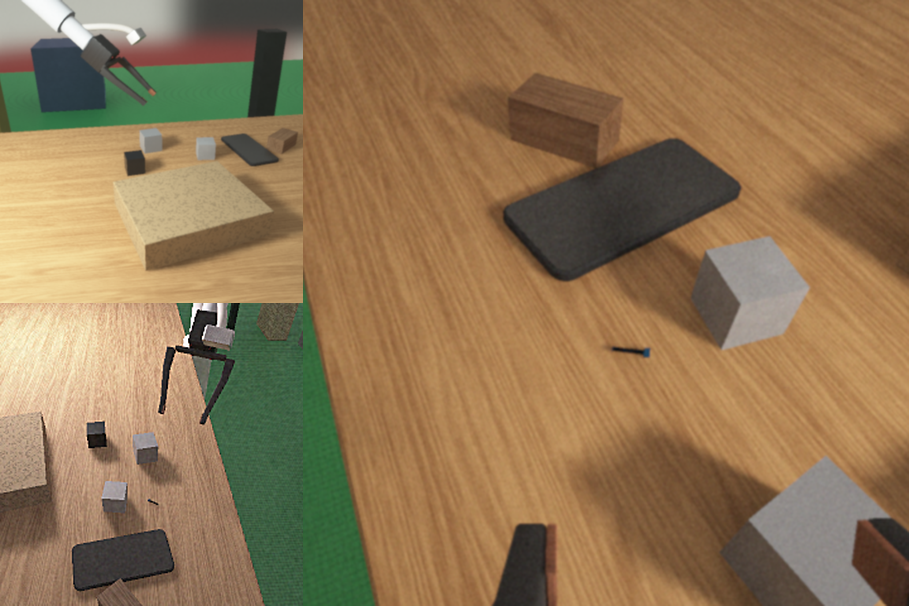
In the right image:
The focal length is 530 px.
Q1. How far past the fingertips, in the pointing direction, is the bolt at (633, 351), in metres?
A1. 0.149

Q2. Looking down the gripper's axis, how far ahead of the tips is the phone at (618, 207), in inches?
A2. 8.8

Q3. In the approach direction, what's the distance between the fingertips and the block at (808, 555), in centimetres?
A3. 4.5

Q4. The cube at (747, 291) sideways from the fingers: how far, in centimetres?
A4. 5.5 to the right

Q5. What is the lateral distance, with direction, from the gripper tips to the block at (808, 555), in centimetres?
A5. 4.7 to the right

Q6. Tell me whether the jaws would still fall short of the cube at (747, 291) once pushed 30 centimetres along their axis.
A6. No.

